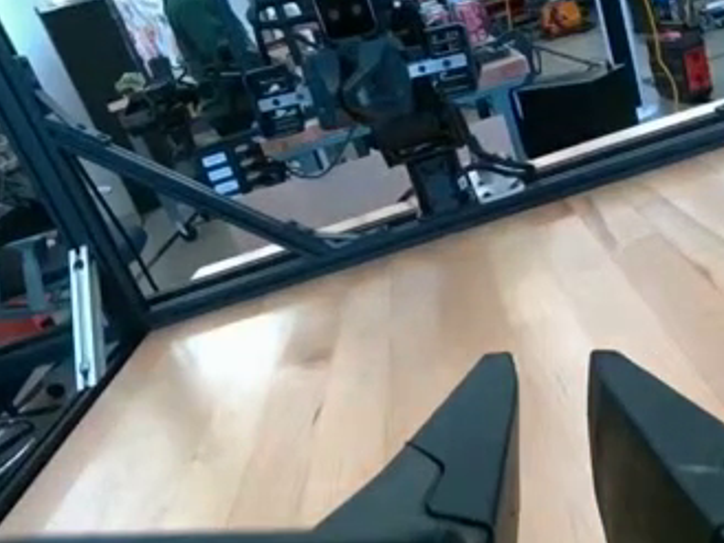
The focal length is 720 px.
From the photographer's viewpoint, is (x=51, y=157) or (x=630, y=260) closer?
(x=630, y=260)

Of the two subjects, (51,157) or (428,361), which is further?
(51,157)

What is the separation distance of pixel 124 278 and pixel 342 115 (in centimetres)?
34.5

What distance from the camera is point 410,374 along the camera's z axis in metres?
0.500

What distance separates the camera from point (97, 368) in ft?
2.390

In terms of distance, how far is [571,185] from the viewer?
73.0 cm

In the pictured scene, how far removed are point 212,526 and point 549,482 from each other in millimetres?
198

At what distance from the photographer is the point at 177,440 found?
21.44 inches

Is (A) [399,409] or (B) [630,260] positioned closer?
(A) [399,409]

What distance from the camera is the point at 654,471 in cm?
6.6

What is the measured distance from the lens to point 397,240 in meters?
0.764

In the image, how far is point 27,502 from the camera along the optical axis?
544 millimetres

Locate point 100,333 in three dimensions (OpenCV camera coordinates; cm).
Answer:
(-25.2, 6.1, 75.2)

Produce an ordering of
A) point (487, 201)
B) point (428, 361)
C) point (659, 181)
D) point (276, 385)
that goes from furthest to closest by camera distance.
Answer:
1. point (487, 201)
2. point (659, 181)
3. point (276, 385)
4. point (428, 361)

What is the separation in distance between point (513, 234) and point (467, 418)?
2.037 ft

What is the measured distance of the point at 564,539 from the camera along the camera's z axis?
30.5 cm

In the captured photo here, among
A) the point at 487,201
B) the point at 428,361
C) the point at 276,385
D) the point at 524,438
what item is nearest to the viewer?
the point at 524,438

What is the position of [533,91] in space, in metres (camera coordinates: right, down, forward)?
(0.476, -0.500, 1.934)

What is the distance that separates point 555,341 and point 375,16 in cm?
29.1

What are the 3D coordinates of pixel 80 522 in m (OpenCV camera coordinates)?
(-0.176, 0.160, 0.488)

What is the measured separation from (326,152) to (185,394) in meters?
1.230

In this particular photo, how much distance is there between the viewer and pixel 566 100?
1921mm

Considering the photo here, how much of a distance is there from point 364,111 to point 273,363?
0.218m
